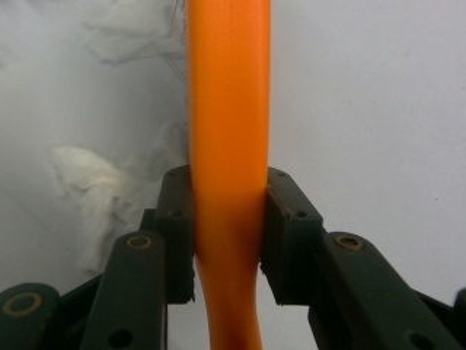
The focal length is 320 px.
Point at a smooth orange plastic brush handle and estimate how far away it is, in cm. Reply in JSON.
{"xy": [227, 22], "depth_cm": 7.8}
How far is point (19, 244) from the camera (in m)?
0.139
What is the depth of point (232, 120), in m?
0.083
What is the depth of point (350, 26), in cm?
18.2
